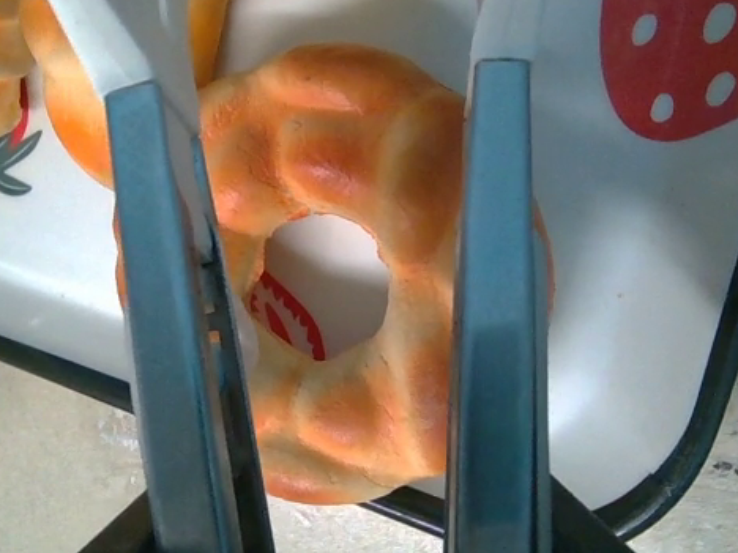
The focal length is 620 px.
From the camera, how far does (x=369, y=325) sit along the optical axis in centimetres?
16.2

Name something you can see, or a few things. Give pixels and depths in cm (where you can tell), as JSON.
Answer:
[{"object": "tray", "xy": [677, 270], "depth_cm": 13.1}, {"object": "ring doughnut", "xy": [328, 252]}]

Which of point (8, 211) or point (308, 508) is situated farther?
point (8, 211)

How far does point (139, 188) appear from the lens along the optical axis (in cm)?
7.2

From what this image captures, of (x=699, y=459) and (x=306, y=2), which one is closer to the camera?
(x=699, y=459)

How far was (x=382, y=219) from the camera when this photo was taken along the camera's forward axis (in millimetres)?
130

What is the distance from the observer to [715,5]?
121 mm

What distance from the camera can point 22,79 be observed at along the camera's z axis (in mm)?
189

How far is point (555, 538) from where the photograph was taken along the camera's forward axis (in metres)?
0.07

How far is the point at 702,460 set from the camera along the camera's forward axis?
0.412 ft

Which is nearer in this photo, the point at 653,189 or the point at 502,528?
the point at 502,528

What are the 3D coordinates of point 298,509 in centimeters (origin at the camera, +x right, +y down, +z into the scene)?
(-2.1, 7.0, 18.6)

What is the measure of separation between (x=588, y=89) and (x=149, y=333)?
108 millimetres

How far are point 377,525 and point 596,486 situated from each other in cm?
6.5

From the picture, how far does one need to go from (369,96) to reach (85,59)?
65 mm

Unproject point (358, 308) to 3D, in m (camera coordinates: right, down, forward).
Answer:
(-0.003, 0.008, 0.162)

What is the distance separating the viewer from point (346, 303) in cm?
16.3

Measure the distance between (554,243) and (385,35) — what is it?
6.4 cm
